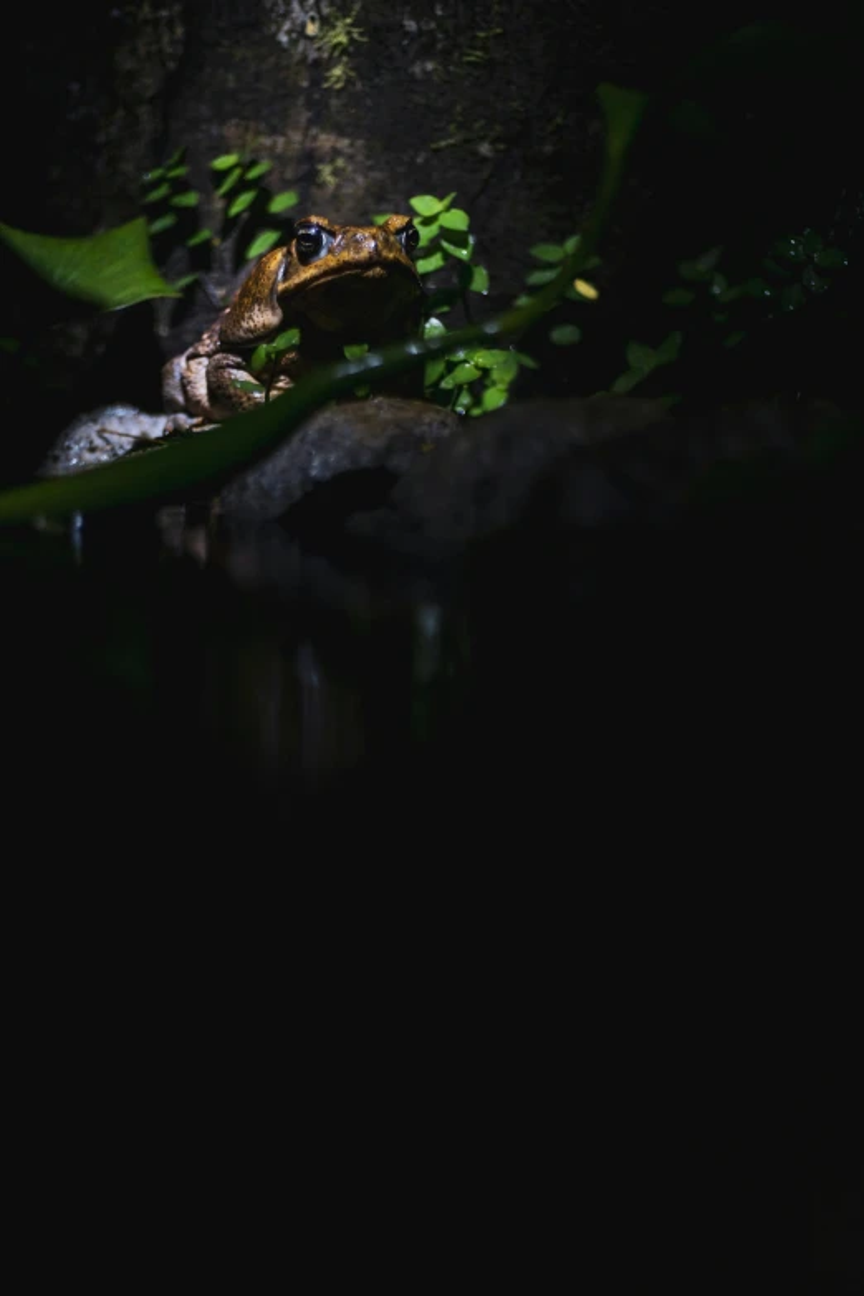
Prompt: farther from camera: the small leaf cluster at [460, 364] or pixel [80, 1033]? Format: JSON
Response: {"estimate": "small leaf cluster at [460, 364]"}

Prompt: What's the distance to the frog at [308, 302] from the camera position in inches? Format: JSON
Response: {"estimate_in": 17.6}

Prompt: Compute the depth of pixel [197, 25] in camera coordinates. I need it in inches. Format: JSON
Response: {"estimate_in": 19.5}

